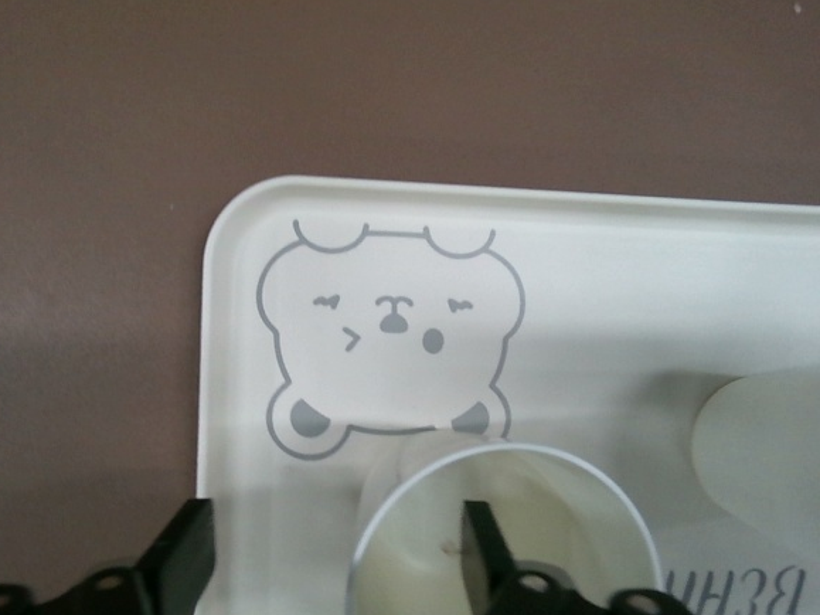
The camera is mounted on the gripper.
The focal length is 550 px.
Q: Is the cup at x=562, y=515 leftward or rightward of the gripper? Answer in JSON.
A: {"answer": "right"}
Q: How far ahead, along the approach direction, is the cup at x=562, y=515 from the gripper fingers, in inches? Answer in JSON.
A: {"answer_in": 0.8}
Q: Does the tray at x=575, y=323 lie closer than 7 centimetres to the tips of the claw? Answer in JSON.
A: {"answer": false}
